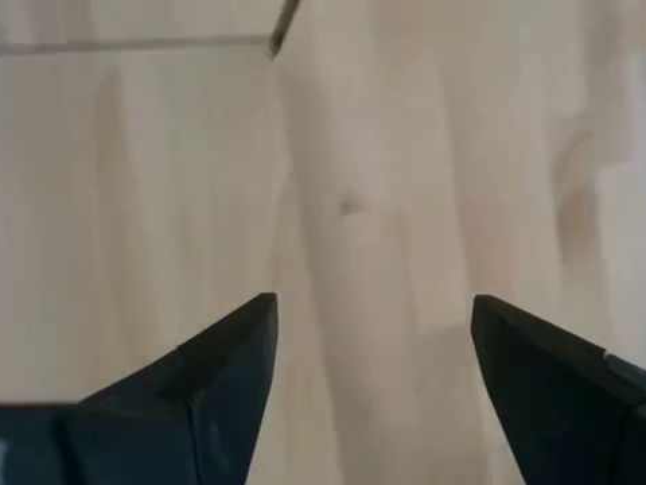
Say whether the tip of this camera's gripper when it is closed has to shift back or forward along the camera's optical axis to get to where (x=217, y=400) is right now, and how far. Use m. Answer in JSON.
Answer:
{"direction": "back", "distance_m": 0.042}

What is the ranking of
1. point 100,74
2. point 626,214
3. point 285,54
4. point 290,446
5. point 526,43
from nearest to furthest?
point 100,74 < point 290,446 < point 285,54 < point 526,43 < point 626,214

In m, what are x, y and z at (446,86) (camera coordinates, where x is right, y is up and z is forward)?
(0.096, 0.120, 0.335)

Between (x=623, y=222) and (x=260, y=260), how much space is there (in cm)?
33.5

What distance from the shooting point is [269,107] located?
257mm

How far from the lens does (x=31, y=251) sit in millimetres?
229

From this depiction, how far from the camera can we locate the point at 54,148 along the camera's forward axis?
230mm

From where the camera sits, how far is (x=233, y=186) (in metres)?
0.253

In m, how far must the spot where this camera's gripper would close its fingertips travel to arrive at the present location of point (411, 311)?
0.234

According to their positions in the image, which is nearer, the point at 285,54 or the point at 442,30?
the point at 285,54

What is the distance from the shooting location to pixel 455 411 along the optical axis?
347 millimetres

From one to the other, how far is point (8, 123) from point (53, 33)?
8.1 centimetres

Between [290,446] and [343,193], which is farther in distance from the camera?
[343,193]

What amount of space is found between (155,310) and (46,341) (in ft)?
0.182

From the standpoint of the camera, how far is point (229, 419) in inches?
2.84

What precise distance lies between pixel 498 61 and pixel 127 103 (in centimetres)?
27.9

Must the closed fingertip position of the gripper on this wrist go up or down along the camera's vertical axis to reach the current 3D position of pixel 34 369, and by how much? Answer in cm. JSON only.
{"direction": "down", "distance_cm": 4.8}

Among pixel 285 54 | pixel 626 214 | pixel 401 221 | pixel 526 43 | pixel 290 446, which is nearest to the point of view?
pixel 290 446

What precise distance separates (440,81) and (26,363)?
32.5cm

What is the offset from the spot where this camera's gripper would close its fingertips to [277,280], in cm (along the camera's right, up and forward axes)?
(-4.1, -0.4, 15.3)

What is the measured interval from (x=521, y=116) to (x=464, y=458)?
28.3cm

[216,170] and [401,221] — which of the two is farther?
[401,221]

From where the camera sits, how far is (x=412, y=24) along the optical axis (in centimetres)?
32.7

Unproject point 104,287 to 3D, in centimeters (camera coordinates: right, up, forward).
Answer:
(-11.7, -2.4, 23.8)

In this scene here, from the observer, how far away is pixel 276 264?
0.261 metres

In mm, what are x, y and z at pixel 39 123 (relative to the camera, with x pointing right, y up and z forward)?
(-145, 61, 228)

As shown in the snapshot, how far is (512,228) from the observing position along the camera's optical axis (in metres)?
0.355
